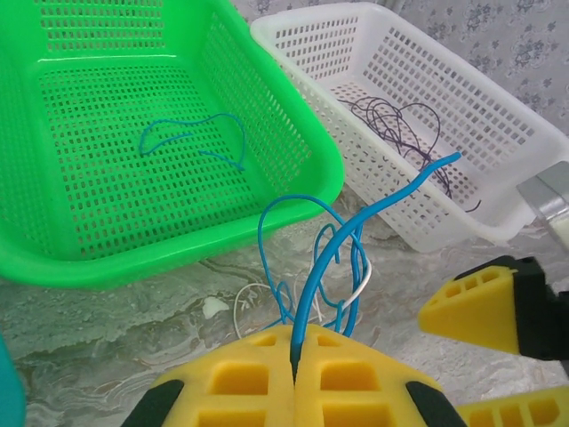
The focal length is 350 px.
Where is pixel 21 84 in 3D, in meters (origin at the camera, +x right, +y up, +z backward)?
(-0.278, 0.134, -0.359)

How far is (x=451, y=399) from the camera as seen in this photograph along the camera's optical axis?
0.30 m

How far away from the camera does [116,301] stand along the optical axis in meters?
0.28

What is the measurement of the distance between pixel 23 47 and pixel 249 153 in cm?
27.0

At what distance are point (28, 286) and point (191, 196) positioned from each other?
15.3 centimetres

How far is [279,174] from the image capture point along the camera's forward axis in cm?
36.0

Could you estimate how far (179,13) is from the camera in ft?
1.43

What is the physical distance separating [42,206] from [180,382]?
0.964 feet

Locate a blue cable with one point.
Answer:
[324,255]

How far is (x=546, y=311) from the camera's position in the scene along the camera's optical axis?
0.20 meters

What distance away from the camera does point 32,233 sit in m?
0.25

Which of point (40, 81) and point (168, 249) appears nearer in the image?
point (168, 249)

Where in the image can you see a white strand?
(360, 286)

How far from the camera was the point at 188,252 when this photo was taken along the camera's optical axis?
217mm

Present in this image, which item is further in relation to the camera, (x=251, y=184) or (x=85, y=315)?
(x=251, y=184)

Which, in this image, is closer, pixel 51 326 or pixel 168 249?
pixel 168 249

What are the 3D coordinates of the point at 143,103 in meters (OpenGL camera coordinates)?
(-0.171, 0.130, -0.408)

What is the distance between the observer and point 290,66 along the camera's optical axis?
35.4 centimetres

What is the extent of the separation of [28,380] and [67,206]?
14.2 centimetres
